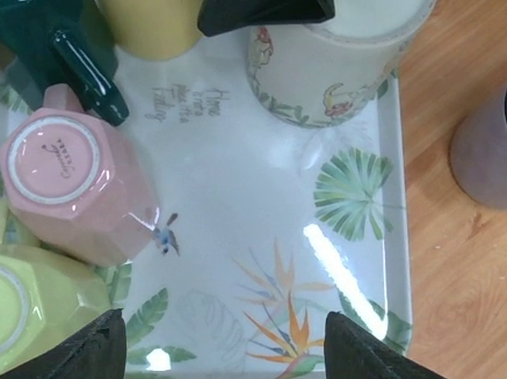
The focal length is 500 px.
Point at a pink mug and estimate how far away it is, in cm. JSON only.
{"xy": [77, 188], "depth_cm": 25.9}
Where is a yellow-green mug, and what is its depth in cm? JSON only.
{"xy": [12, 299], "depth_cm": 25.0}
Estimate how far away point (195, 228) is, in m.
0.370
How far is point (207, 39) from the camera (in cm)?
39.1
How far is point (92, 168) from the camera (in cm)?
26.1
